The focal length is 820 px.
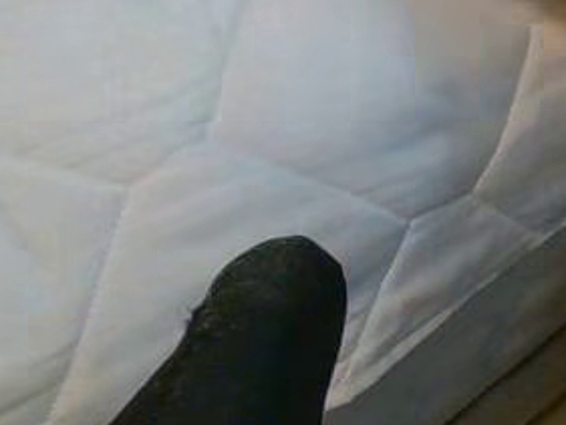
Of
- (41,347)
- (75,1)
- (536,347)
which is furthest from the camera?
(536,347)

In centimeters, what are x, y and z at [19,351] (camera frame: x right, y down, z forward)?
(-9.0, 4.9, 30.3)

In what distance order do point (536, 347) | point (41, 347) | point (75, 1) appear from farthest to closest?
point (536, 347)
point (75, 1)
point (41, 347)

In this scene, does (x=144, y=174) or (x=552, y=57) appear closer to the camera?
(x=144, y=174)

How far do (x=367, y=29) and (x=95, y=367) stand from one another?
0.17 metres

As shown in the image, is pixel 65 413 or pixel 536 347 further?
pixel 536 347

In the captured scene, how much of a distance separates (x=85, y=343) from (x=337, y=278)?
0.736 ft

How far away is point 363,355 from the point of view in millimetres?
361

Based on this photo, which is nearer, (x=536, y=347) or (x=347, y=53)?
(x=347, y=53)

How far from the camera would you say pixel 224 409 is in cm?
7.0

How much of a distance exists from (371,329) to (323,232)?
5.6 cm

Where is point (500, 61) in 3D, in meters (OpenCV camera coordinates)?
(0.098, -0.068, 0.357)

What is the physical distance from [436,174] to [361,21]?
7.3 centimetres

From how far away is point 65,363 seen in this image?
0.31m

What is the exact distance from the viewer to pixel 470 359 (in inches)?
19.25

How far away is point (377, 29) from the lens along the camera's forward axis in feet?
1.14

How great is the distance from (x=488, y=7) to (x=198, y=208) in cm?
15.8

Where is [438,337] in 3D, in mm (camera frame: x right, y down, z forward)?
(82, 66, 424)

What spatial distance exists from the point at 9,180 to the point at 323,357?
0.811ft

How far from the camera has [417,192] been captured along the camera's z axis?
35.1 cm

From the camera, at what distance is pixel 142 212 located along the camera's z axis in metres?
0.32

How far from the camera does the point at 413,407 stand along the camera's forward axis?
488mm

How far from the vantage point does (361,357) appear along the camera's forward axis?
36.1cm
